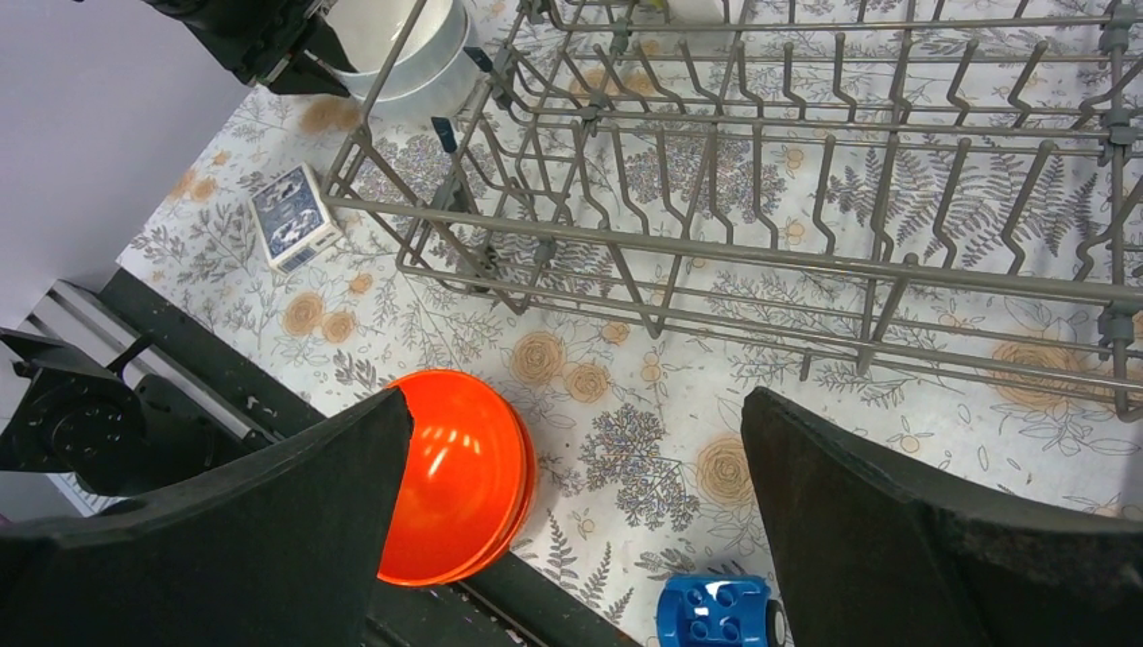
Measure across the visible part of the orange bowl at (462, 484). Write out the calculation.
Real span ≈ 10.6 cm
Edges: (448, 580), (462, 373)
Apparent span = sqrt((462 - 448)^2 + (580 - 373)^2) = 207 px
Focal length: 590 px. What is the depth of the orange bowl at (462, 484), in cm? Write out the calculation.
Depth = focal length * real span / apparent span = 590 * 10.6 / 207 = 30.2 cm
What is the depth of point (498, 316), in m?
0.425
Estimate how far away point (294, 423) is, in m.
0.446
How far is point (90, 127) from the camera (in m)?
0.565
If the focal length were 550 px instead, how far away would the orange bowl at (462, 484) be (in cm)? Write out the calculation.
Depth = focal length * real span / apparent span = 550 * 10.6 / 207 = 28.2 cm
